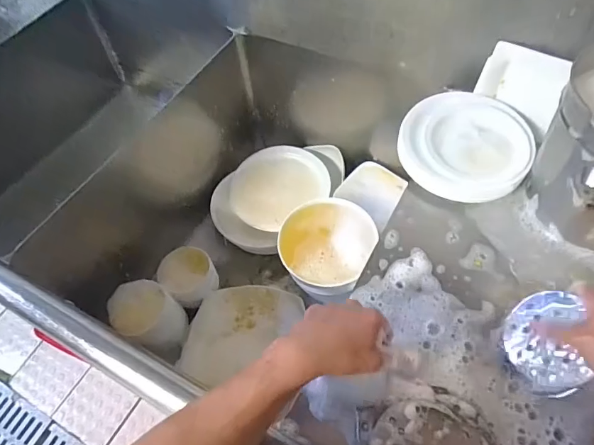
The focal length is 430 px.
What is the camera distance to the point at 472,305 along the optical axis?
534 millimetres

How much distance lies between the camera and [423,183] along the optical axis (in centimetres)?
63.2

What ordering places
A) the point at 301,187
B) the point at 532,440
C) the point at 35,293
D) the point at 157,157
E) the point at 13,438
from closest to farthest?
1. the point at 532,440
2. the point at 35,293
3. the point at 157,157
4. the point at 301,187
5. the point at 13,438

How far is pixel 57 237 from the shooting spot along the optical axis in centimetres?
67.9

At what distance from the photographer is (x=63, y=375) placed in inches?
50.19

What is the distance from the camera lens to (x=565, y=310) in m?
0.460

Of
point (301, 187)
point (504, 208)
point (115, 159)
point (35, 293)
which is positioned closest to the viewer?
point (35, 293)

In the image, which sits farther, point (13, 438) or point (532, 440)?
point (13, 438)

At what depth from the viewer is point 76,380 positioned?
1.253m

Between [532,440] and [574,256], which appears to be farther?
[574,256]

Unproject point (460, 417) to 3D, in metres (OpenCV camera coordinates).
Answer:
(0.174, 0.208, 0.455)

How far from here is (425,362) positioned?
49.5cm

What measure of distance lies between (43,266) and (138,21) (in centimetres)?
65.5

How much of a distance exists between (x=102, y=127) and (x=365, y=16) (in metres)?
0.668

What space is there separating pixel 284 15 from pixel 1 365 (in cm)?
131.3

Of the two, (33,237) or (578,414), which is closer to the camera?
(578,414)

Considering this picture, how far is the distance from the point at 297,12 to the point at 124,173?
434mm

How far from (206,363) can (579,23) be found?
0.780m

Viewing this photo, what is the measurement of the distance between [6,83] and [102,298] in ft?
1.970

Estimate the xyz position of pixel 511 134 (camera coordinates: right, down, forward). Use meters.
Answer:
(0.317, -0.130, 0.630)

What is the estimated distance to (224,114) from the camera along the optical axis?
3.295 ft

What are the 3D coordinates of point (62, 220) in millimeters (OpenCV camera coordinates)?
(-377, -3, 685)

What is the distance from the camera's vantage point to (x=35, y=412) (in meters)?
1.236
